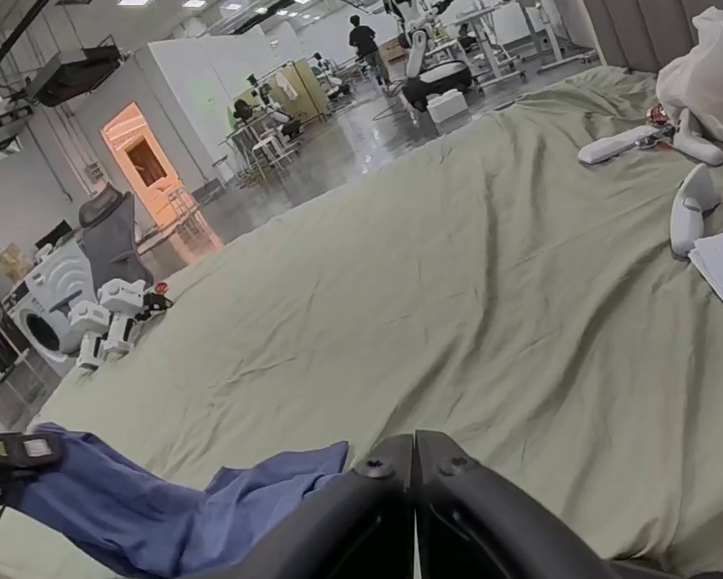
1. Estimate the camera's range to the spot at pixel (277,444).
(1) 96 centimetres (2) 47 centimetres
(2)
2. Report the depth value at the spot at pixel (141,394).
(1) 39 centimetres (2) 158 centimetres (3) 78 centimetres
(3)
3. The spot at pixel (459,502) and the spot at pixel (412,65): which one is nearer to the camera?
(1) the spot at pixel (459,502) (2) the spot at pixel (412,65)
(1)
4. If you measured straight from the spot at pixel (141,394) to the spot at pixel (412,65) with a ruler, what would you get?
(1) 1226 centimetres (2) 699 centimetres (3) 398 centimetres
(3)
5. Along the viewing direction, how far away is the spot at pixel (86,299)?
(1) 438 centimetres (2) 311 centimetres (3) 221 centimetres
(3)
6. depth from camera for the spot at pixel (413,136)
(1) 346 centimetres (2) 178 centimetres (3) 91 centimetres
(1)
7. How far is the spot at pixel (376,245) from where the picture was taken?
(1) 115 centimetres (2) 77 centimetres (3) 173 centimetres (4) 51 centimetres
(2)
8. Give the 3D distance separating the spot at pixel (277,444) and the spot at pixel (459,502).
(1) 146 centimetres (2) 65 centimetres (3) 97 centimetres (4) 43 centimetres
(4)
